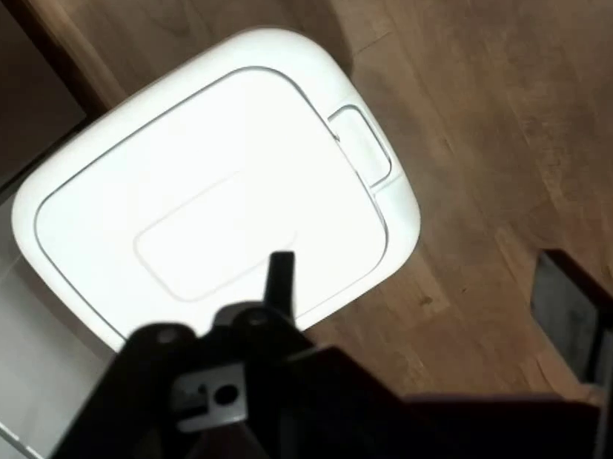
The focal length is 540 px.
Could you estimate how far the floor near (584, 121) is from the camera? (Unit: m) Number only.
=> 1.196
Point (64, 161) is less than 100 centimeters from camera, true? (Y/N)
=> Y
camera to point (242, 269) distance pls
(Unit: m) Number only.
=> 0.598
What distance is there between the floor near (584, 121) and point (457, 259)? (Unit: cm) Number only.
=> 42.2
